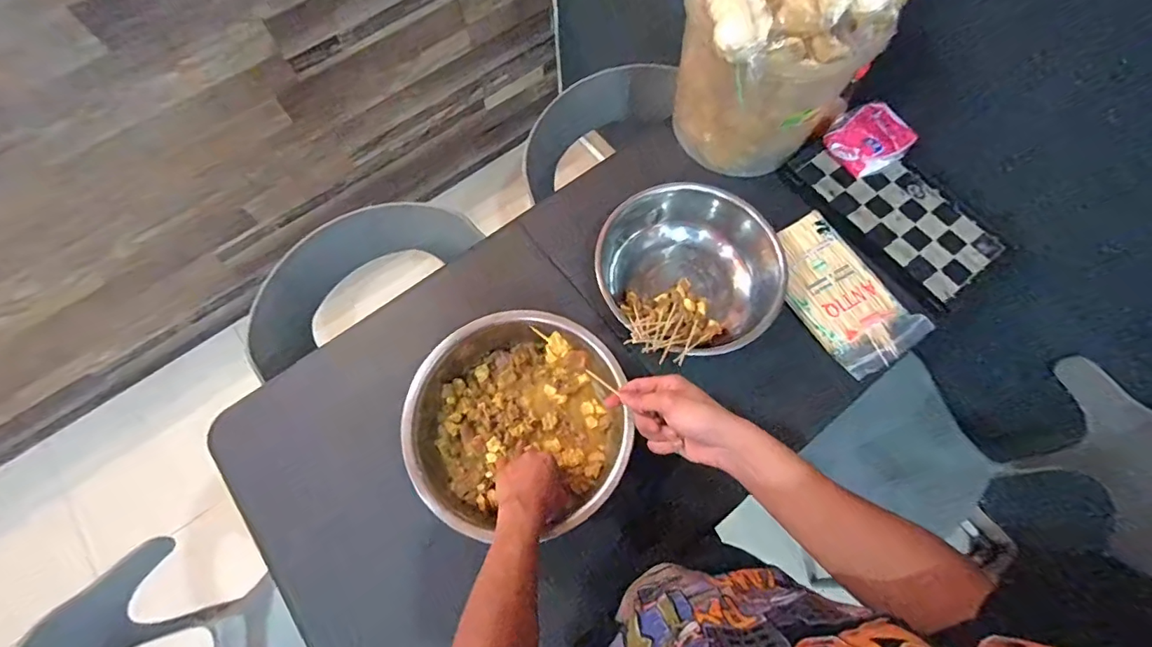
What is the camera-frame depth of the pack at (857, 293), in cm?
80.6
